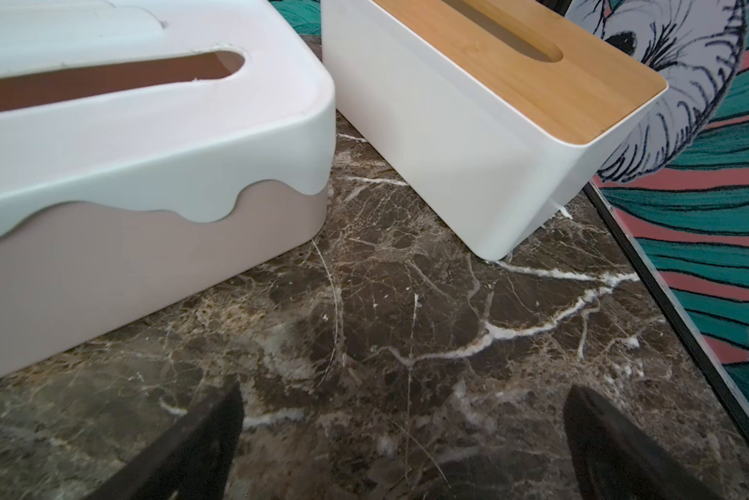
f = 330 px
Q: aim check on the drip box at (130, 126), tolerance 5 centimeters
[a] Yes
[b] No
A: b
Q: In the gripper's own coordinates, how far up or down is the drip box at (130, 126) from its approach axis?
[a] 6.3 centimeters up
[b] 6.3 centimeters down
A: a
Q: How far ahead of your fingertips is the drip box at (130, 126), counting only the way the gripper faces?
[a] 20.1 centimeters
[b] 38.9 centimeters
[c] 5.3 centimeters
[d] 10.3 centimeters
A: c
